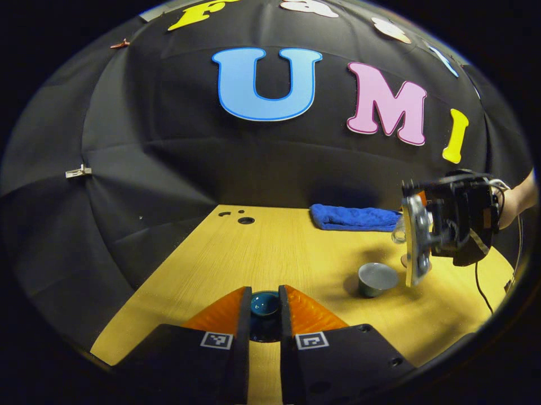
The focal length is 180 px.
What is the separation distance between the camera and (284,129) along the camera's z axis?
1.661 ft

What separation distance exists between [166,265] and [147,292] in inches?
3.69

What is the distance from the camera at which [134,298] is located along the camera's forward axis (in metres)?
0.204

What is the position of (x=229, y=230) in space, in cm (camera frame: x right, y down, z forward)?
(-12.0, 9.3, 51.0)

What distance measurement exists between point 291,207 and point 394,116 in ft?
1.806

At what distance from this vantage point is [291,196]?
64.5cm

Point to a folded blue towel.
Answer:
(354, 217)

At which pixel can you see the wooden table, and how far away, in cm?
(261, 253), 40.0 cm

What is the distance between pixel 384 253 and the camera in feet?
1.241

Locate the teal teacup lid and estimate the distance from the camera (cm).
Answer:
(264, 302), 10.5 cm

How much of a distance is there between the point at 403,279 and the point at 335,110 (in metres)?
0.550

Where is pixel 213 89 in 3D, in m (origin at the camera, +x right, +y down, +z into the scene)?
(-0.169, -0.395, 0.425)

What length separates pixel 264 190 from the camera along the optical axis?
0.637 meters

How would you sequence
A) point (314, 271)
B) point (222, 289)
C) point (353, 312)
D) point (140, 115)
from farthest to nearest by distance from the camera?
point (140, 115)
point (314, 271)
point (222, 289)
point (353, 312)

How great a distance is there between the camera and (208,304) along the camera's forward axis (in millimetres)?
235

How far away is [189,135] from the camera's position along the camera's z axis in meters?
0.508

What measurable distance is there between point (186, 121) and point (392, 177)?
765 mm

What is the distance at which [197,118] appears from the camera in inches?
18.77

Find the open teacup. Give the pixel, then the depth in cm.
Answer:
[376,278], 25.9 cm

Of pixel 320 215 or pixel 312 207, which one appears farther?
pixel 312 207

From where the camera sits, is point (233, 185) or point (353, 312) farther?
point (233, 185)
